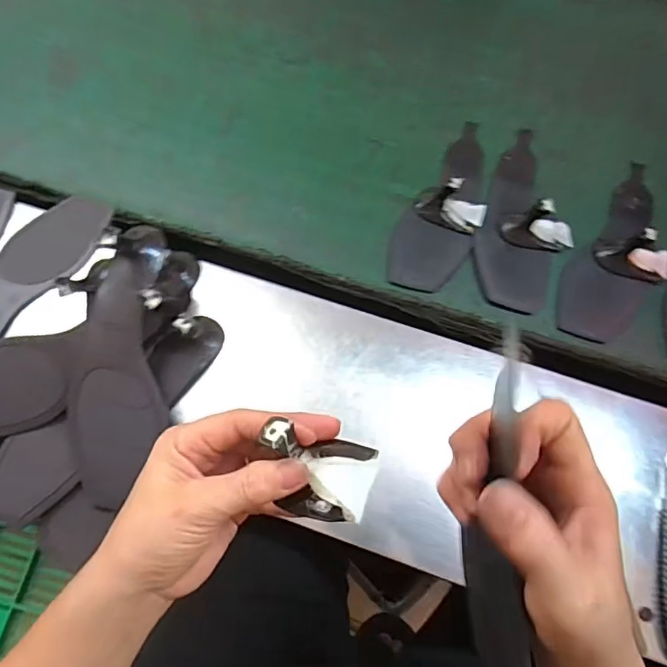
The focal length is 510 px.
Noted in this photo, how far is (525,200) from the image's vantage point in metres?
0.562

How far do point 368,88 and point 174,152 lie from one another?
24.2 centimetres

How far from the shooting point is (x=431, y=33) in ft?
2.202

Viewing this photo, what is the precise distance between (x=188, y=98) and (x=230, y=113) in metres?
0.055

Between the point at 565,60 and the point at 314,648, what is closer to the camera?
the point at 314,648

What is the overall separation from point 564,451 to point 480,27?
648 millimetres

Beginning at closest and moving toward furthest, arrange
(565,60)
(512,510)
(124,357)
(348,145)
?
(512,510), (124,357), (348,145), (565,60)

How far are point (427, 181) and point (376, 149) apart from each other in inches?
2.78

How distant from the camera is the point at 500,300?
0.508 meters

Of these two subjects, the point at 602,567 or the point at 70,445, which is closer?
the point at 602,567

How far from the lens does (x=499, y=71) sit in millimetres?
654

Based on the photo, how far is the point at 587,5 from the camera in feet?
2.230

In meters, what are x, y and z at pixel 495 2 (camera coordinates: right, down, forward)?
(0.219, -0.448, 0.695)

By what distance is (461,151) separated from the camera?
58.6cm

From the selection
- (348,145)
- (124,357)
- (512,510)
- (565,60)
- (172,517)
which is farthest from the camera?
(565,60)

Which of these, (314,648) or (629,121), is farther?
(629,121)

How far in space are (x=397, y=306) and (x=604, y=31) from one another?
1.609 feet

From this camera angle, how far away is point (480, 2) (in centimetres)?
69.6

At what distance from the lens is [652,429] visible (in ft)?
1.451

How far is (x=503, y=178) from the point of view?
57.2cm

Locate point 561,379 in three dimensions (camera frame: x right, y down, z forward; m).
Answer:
(0.206, 0.042, 0.463)

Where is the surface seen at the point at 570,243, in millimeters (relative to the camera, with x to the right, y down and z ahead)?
(245, -93, 530)

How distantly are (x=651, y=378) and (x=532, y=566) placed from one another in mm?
350
